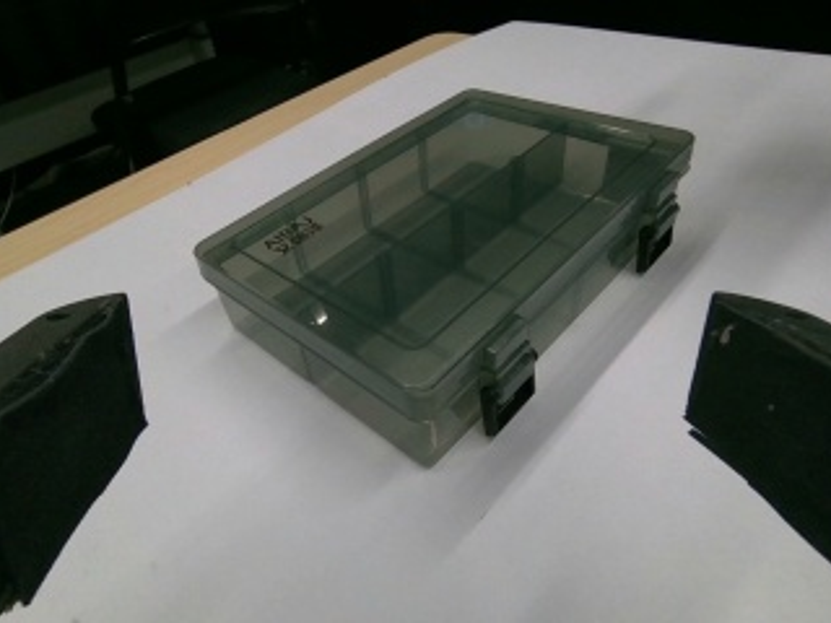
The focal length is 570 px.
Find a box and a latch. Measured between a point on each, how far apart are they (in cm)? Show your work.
Box: pixel (409, 276), depth ≈ 25.4 cm
Latch: pixel (507, 359), depth ≈ 19.1 cm
Difference across the image ≈ 4.4 cm
Depth difference = 25.4 - 19.1 = 6.3 cm
Total distance = sqrt(difference across the image^2 + depth difference^2) = sqrt(4.4^2 + 6.3^2) = 7.7 cm
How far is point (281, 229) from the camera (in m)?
0.27
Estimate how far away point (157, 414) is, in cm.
23.8
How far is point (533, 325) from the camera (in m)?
0.21
